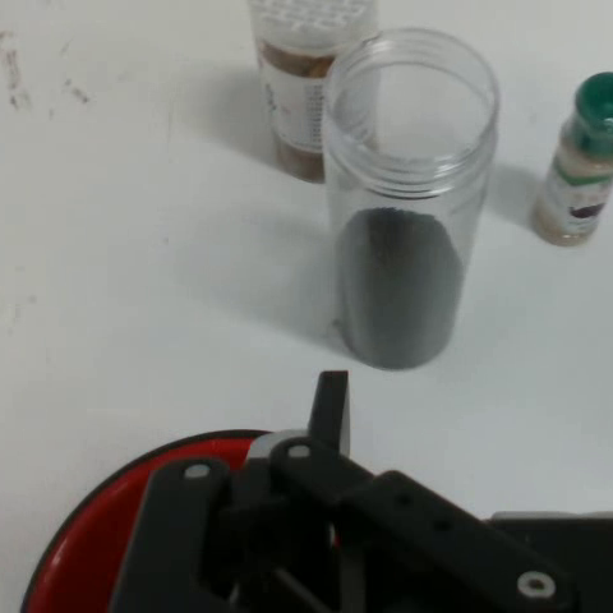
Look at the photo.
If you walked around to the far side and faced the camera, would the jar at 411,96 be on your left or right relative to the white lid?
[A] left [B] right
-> [A] left
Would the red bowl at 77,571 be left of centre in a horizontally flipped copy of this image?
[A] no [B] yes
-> [A] no
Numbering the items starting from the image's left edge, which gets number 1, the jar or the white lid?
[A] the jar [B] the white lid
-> [B] the white lid
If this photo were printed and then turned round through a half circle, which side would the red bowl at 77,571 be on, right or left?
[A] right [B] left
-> [A] right
